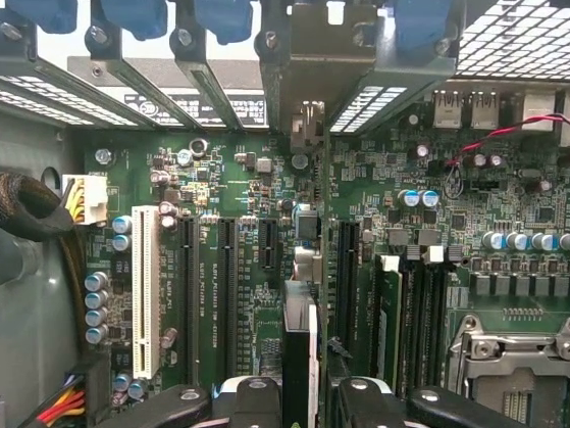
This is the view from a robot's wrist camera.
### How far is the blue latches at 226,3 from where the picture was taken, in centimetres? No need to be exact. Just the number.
8

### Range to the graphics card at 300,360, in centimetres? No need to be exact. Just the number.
13

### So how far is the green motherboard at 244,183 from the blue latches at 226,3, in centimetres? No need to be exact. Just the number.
13

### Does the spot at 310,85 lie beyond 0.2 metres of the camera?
No.

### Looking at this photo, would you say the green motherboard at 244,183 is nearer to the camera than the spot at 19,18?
No.

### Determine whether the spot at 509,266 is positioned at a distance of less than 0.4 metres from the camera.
Yes.

